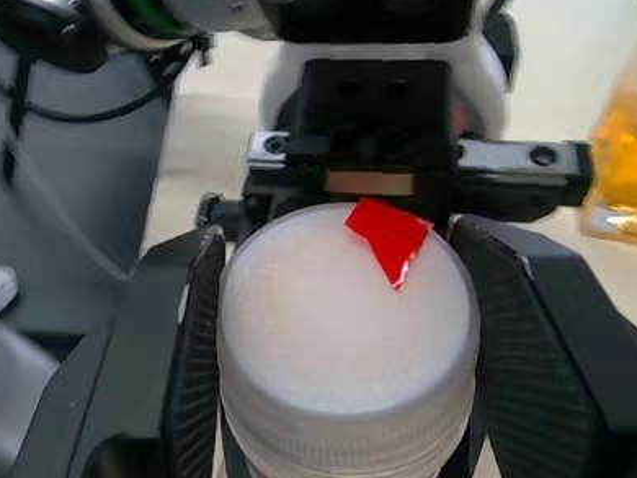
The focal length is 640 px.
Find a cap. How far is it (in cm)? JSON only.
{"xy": [348, 367], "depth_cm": 8.4}
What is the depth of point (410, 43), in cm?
13.4
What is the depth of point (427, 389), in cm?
8.3
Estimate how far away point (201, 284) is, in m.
0.084
